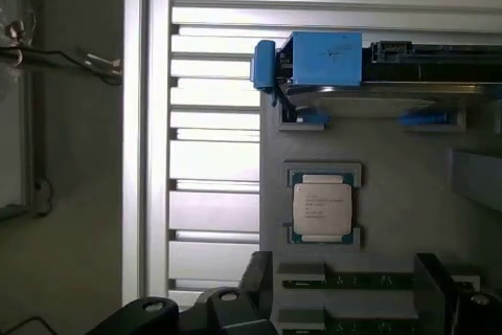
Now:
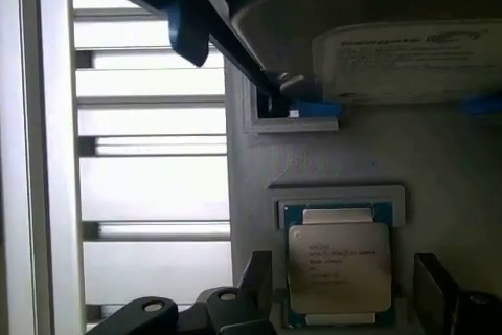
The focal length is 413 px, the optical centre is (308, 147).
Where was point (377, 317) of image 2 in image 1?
[342, 238]
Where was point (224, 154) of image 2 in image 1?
[258, 142]
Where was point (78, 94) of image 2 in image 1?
[172, 102]
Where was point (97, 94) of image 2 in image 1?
[183, 103]
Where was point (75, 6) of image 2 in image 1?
[172, 50]
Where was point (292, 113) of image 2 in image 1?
[298, 119]
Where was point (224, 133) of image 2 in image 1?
[258, 129]
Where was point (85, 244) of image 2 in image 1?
[170, 194]
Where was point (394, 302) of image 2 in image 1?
[353, 229]
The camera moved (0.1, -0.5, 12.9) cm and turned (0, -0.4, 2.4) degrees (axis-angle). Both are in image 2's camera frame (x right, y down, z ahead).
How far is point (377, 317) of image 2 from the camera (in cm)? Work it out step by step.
Match in image 1: (342, 238)
Lens distortion: small
With the camera's turn undone = (342, 238) rotated by (0, 0.4, -2.4) degrees = (349, 236)
Shift in y = 236 - 317 = -81 px
Pixels from centre = 236 - 147 = 89 px
Depth = (focal length · move down - pixels from centre · move ahead) / shift = (413 · (-0.5) - 89 · 12.9) / (-81) = (-206.5 - 1148.1) / (-81) = -1354.6 / (-81) = 16.7 cm
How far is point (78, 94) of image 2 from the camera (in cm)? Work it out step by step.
Match in image 1: (172, 102)
Lens distortion: small
With the camera's turn undone = (172, 102) rotated by (0, 0.4, -2.4) degrees = (173, 108)
Shift in x = 173 - 78 = 95 px
Pixels from centre = 173 - 308 = -135 px
Depth = (focal length · move right - pixels from centre · move ahead) / shift = (413 · 0.1 - (-135) · 12.9) / 95 = (41.3 - (-1741.5)) / 95 = 1782.8 / 95 = 18.8 cm
